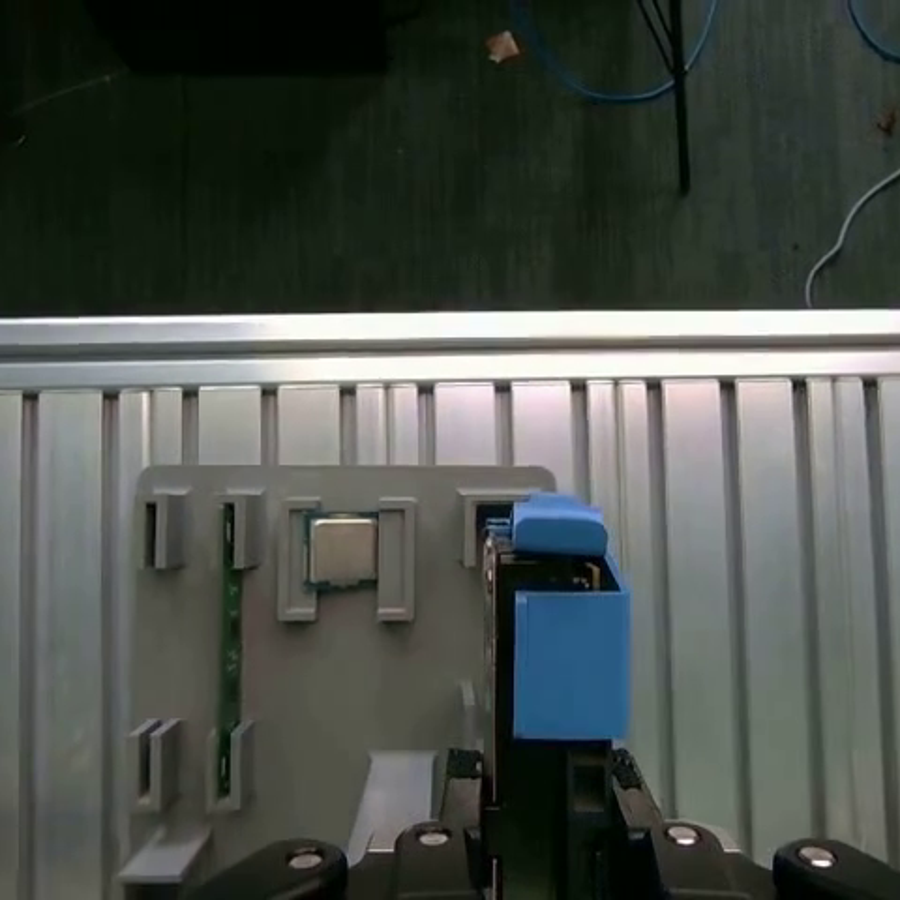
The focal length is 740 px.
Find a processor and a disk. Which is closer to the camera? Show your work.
Processor: pixel (344, 552), depth ≈ 35.6 cm
Disk: pixel (565, 647), depth ≈ 12.3 cm
Comparison: 12.3 < 35.6
Answer: disk
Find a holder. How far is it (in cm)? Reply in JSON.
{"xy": [351, 752], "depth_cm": 36.0}
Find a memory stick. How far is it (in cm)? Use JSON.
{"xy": [231, 640], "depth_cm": 34.5}
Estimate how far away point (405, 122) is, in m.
1.219
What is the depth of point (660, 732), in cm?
37.7
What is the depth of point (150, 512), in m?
0.341
